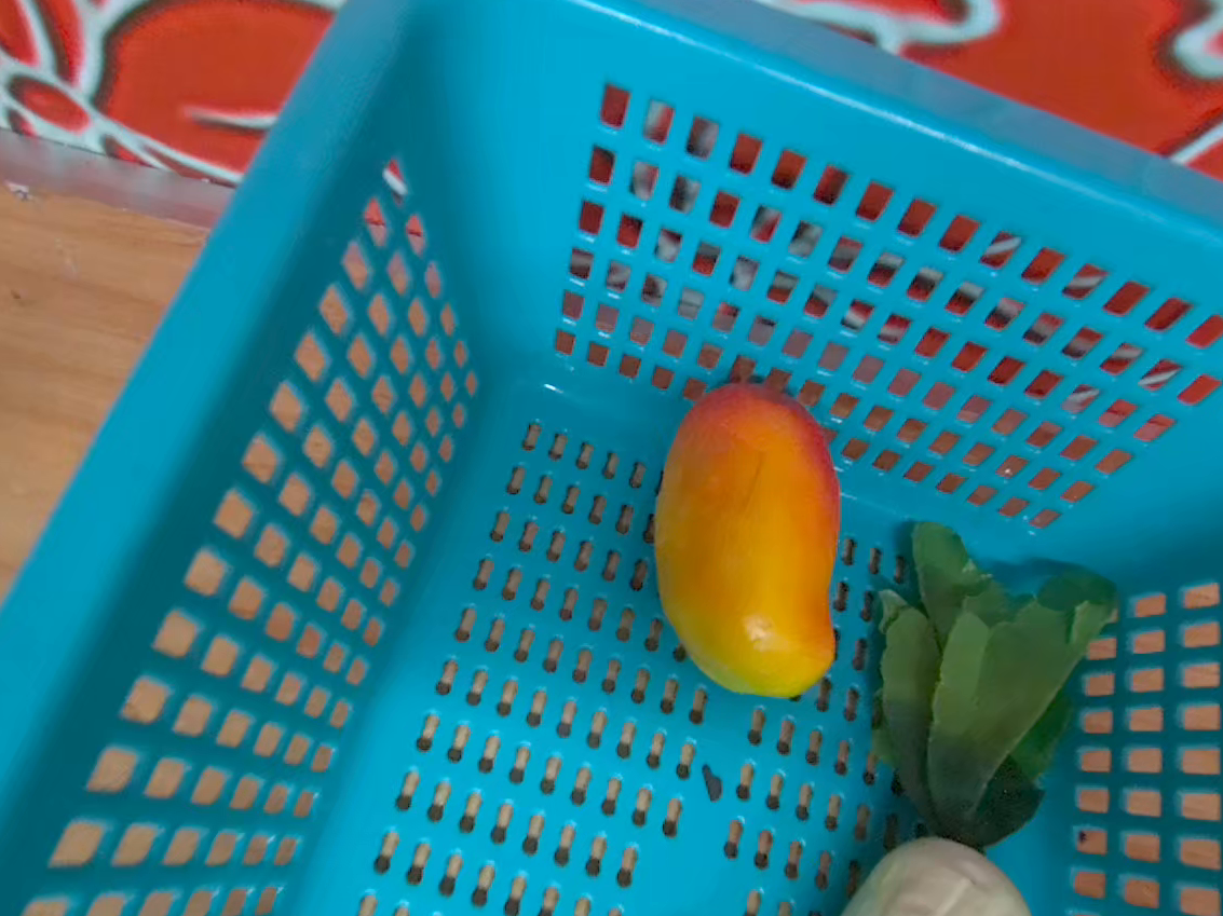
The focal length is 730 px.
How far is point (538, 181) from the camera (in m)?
0.18
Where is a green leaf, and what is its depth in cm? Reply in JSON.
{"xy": [907, 647], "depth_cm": 22.0}
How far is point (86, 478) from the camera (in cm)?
11.0
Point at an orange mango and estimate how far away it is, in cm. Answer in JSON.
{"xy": [748, 494], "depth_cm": 18.7}
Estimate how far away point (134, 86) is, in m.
0.24
